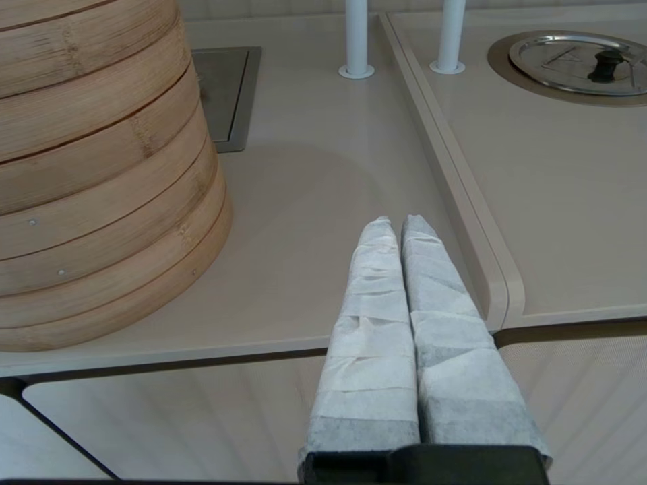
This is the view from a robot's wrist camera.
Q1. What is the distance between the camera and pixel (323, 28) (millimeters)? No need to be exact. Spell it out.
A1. Six hundred ninety-eight millimetres

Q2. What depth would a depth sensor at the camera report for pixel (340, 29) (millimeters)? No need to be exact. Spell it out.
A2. Six hundred eighty-nine millimetres

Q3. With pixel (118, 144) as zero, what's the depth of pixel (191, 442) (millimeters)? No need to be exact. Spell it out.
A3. One hundred sixteen millimetres

